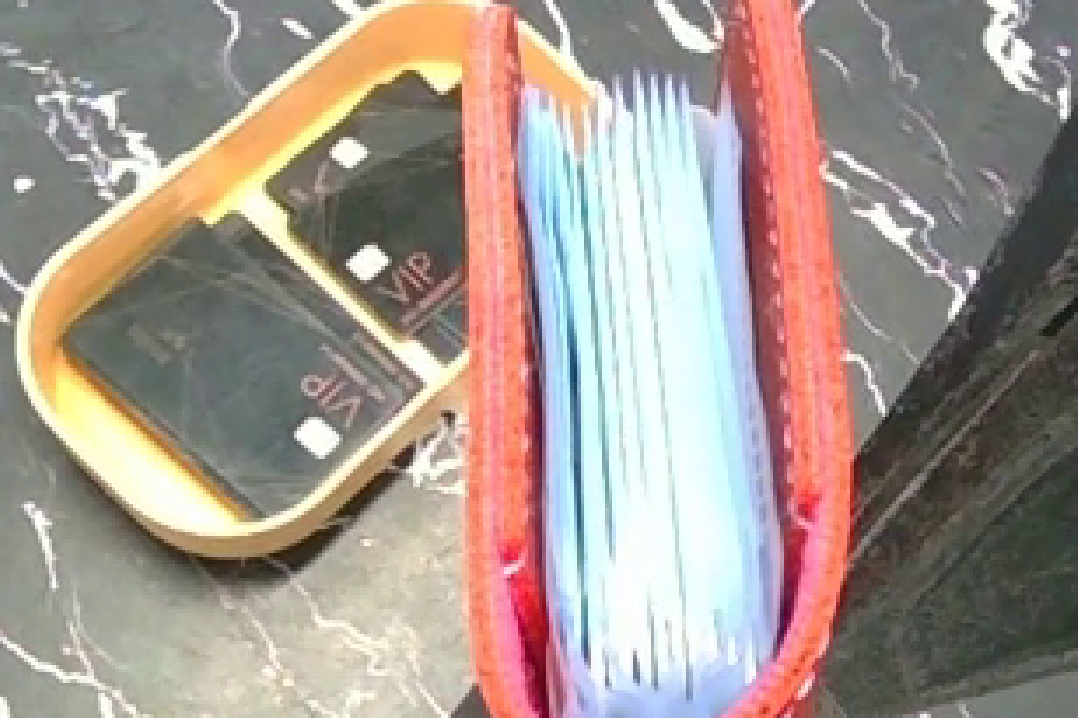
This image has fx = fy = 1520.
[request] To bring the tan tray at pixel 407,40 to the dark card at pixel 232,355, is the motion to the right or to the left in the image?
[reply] left
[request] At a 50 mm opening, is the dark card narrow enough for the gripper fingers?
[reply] no
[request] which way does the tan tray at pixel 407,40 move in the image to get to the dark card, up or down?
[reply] down
